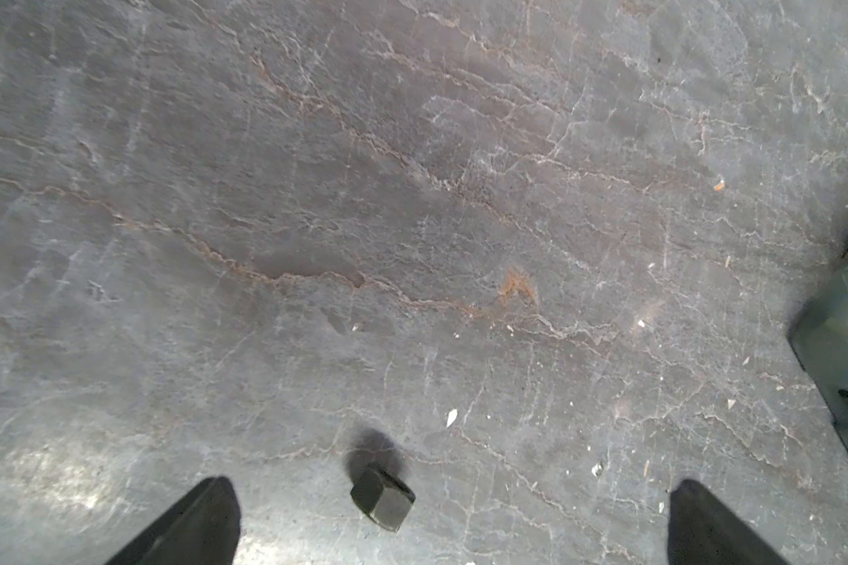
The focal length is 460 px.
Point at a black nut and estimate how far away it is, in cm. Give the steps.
Location: (382, 494)
Opposite edges: (356, 480), (406, 514)
Size in the image = √((406 − 356)² + (514 − 480)²) = 60 px
Actual size ≈ 2.0 cm
Distance from the camera = focal length × actual size ÷ size in the image = 460 × 2.0 ÷ 60 = 15.3 cm
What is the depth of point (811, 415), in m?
0.28
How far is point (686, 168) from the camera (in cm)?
24.3
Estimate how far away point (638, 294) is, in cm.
22.8
